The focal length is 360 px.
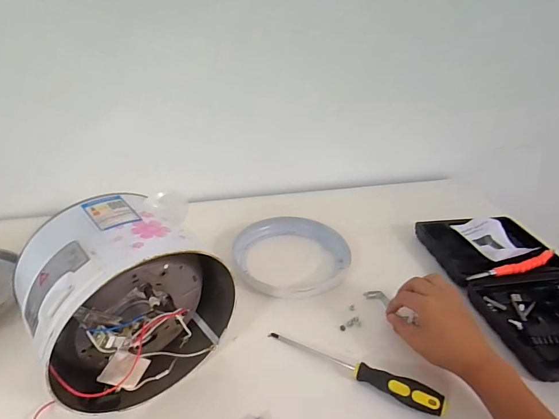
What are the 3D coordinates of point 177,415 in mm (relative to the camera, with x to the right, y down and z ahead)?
(-119, 239, 416)

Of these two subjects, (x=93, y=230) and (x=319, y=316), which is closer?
(x=93, y=230)

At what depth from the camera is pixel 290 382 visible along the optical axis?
457 mm

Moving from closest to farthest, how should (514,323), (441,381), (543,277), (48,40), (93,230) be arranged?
1. (93,230)
2. (441,381)
3. (514,323)
4. (543,277)
5. (48,40)

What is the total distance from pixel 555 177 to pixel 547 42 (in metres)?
0.414

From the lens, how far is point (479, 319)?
561mm

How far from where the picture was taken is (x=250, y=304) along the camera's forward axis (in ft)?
1.815

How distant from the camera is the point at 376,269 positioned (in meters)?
0.639

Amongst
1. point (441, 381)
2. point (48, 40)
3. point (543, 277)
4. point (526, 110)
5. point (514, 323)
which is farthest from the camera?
point (526, 110)

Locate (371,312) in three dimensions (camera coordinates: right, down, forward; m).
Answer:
(0.138, 0.156, 0.555)

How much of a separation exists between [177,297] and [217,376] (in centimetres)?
11.6

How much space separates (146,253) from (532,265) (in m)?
0.590

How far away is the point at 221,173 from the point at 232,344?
0.828m

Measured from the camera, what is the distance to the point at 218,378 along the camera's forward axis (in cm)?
45.5

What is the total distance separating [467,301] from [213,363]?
400 millimetres

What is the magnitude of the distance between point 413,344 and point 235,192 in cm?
84.1

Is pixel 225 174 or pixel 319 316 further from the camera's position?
pixel 225 174

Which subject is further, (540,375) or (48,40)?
(48,40)

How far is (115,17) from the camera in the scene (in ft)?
3.523

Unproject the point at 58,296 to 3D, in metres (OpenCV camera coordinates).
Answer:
(-0.202, 0.079, 0.324)

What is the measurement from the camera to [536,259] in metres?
0.614

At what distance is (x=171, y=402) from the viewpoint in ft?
1.400

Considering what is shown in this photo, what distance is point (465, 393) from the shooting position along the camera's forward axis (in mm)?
419
